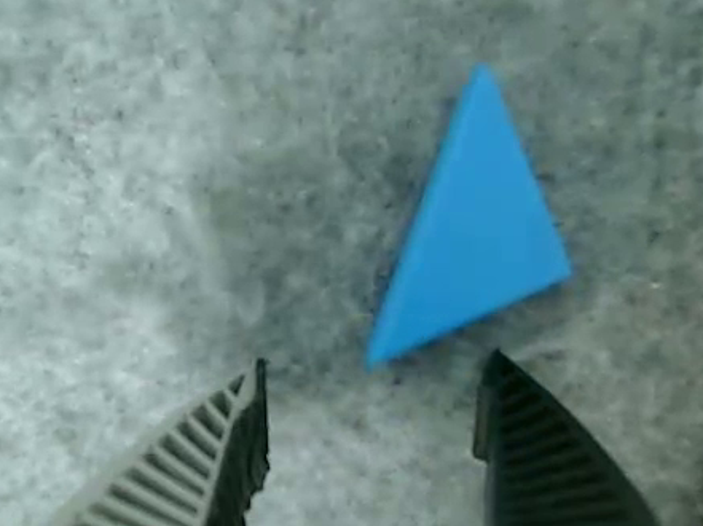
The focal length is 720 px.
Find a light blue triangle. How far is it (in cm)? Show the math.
Location: (475, 225)
Opposite edges: (416, 211), (569, 270)
Apparent size = sqrt((569 - 416)**2 + (270 - 211)**2) = 164 px
Real size ~ 2.5 cm
Depth = focal length * real size / apparent size = 720 * 2.5 / 164 = 11.0 cm
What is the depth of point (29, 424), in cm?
12.3
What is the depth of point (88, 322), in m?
0.118
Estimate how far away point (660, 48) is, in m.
0.109
